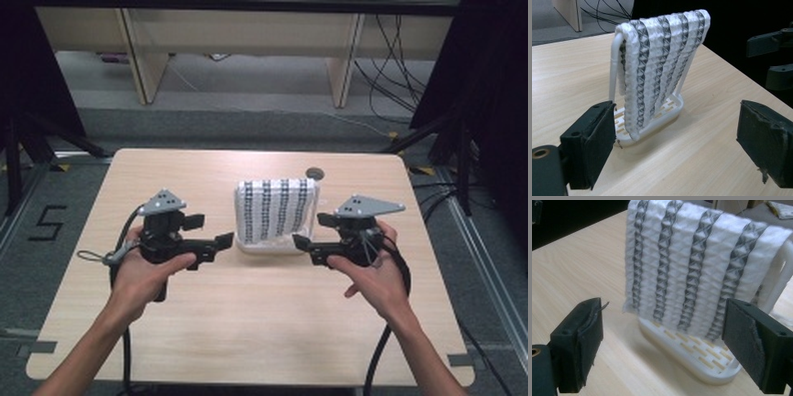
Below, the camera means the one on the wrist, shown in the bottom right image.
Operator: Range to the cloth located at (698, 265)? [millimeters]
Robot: ~179 mm
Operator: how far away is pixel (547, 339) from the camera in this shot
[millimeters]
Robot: ~303 mm
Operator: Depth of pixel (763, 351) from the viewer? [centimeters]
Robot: ~7.5 cm
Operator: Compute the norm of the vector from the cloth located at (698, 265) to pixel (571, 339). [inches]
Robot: ~5.4 in
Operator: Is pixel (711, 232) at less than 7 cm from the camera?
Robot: no
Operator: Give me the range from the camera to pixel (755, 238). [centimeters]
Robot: ~14.0 cm
